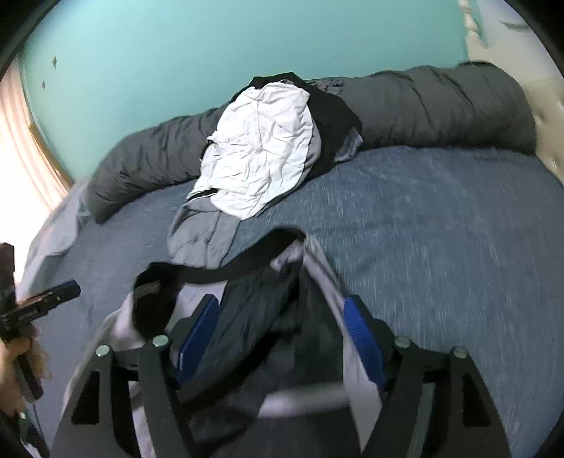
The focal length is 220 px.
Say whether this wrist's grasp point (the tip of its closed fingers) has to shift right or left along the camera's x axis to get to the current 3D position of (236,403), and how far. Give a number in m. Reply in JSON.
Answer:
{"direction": "left", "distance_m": 0.054}

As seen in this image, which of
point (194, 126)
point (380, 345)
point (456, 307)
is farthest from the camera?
point (194, 126)

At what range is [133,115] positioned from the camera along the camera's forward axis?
74.8cm

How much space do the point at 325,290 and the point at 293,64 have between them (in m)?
0.770

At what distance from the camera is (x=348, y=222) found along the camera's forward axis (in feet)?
1.152

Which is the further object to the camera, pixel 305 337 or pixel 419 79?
pixel 419 79

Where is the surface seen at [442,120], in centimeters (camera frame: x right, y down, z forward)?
(38.1, -28.8, 35.0)

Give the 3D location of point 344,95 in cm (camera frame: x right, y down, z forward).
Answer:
(15.5, -36.8, 44.2)

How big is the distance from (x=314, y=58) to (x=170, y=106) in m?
0.636

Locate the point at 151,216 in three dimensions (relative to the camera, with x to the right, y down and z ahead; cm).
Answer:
(-39.2, -7.4, 55.9)

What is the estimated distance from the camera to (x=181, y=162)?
1.948 ft

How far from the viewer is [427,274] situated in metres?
0.248

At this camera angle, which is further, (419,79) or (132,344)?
(419,79)

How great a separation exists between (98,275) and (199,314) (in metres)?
0.626

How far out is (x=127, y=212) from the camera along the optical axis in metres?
0.642

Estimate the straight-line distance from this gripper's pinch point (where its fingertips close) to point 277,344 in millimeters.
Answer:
134

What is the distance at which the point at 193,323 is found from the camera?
8.8 cm

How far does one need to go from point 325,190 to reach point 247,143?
0.742 feet

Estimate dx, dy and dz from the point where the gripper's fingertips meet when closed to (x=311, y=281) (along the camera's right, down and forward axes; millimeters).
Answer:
(32, 10, 114)

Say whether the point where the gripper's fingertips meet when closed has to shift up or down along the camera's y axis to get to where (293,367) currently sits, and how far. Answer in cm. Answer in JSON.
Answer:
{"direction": "down", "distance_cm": 10.0}

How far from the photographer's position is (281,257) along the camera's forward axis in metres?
0.306

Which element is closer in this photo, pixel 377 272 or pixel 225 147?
pixel 377 272

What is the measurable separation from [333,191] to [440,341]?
328 mm

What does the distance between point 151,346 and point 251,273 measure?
0.774 feet

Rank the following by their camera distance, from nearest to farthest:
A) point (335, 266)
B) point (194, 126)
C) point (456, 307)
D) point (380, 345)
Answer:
1. point (380, 345)
2. point (456, 307)
3. point (335, 266)
4. point (194, 126)

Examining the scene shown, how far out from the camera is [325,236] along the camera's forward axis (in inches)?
13.66

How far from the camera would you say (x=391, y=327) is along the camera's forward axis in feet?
0.730
